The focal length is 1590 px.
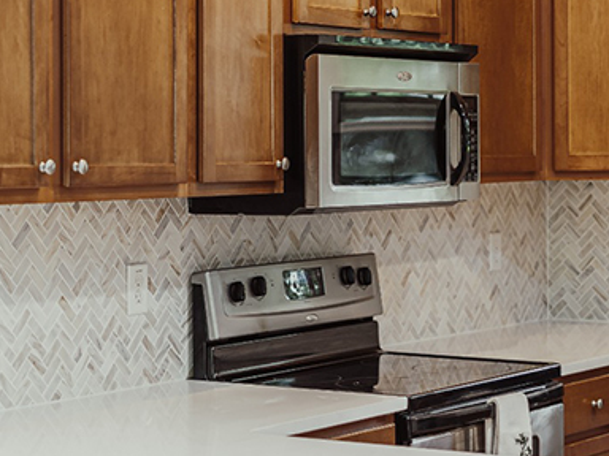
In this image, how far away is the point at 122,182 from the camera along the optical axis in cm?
338

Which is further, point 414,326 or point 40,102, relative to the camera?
point 414,326

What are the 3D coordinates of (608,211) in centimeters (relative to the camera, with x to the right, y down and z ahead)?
(103, -6, 539)

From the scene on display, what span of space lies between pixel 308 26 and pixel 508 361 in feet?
3.51

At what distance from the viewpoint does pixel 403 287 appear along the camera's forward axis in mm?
4761

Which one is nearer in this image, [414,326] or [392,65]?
[392,65]

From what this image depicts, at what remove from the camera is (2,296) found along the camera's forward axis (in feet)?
11.7

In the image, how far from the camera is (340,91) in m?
3.86

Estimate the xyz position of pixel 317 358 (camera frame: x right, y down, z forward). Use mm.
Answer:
(37, 349, 4289)

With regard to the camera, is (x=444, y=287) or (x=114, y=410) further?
(x=444, y=287)

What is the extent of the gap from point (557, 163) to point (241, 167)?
1.48m

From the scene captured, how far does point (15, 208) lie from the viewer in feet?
11.7

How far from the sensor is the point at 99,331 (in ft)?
12.5

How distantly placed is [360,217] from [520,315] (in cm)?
101

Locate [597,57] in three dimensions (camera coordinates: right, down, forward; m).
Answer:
(0.90, -0.52, 4.85)

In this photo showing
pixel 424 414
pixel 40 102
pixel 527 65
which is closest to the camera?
pixel 40 102

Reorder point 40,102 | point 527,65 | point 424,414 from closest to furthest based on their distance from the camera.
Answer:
point 40,102, point 424,414, point 527,65

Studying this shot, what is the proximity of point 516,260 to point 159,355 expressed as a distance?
1.74m

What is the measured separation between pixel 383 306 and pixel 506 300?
0.77 metres

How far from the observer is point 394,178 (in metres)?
4.05

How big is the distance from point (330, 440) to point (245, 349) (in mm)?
984

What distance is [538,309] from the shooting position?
5459mm

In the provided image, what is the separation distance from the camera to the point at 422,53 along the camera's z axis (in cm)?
413
